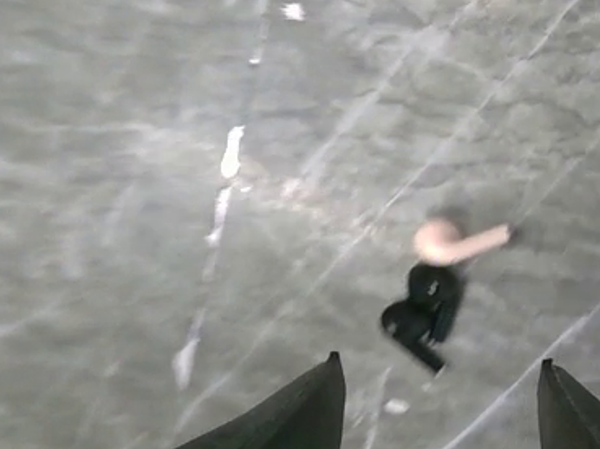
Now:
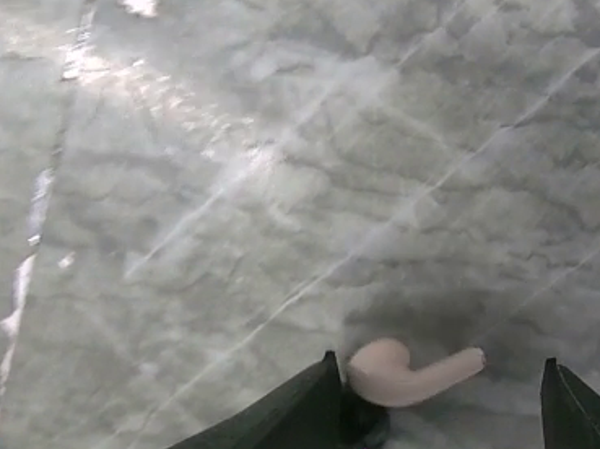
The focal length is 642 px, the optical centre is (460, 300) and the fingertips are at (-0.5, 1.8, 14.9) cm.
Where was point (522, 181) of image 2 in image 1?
[538, 96]
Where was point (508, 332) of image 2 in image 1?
[541, 212]
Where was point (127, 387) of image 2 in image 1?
[285, 280]
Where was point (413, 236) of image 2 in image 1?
[468, 145]
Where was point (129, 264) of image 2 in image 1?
[286, 186]
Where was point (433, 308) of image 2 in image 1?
[487, 198]
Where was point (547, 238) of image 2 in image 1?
[560, 136]
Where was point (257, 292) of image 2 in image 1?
[368, 197]
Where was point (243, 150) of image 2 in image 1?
[356, 98]
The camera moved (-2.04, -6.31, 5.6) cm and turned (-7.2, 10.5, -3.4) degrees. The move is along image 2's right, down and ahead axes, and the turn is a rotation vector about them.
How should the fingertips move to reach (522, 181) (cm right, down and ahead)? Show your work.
Match in image 1: (538, 96)
Lens distortion: small
Corrected for the turn = (538, 96) rotated by (7.2, -10.5, 3.4) degrees = (436, 6)
Parallax in y = 6 − 181 = -175 px
Pixels from centre = 6 − 300 = -294 px
Depth = (focal length × move down − pixels from centre × move ahead) / parallax = (642 × (-6.31) − (-294) × 5.6) / (-175) = (-4051.02 − (-1646.4)) / (-175) = -2404.62 / (-175) = 13.7 cm
Right of the camera = (x − centre x) × depth / focal length = (522 − 460) × 13.7 / 642 = 1.3 cm
Down from the camera = (y − centre y) × depth / focal length = (181 − 300) × 13.7 / 642 = -2.5 cm
Offset = (right, down, depth) − fingertips = (1.3, -2.5, 13.7) − (-0.5, 1.8, 14.9) = (1.8, -4.3, -1.2) cm
Between the fingers? no
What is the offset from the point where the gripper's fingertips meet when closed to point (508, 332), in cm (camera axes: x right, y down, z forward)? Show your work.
Match in image 1: (541, 212)
Lens distortion: small
Corrected for the turn = (541, 212) rotated by (7.2, -10.5, 3.4) degrees = (431, 130)
Parallax in y = 130 − 332 = -202 px
Pixels from centre = 130 − 300 = -170 px
Depth = (focal length × move down − pixels from centre × move ahead) / parallax = (642 × (-6.31) − (-170) × 5.6) / (-202) = (-4051.02 − (-952)) / (-202) = -3099.02 / (-202) = 15.3 cm
Right of the camera = (x − centre x) × depth / focal length = (508 − 460) × 15.3 / 642 = 1.1 cm
Down from the camera = (y − centre y) × depth / focal length = (332 − 300) × 15.3 / 642 = 0.8 cm
Offset = (right, down, depth) − fingertips = (1.1, 0.8, 15.3) − (-0.5, 1.8, 14.9) = (1.6, -1.0, 0.4) cm
Between the fingers? maybe
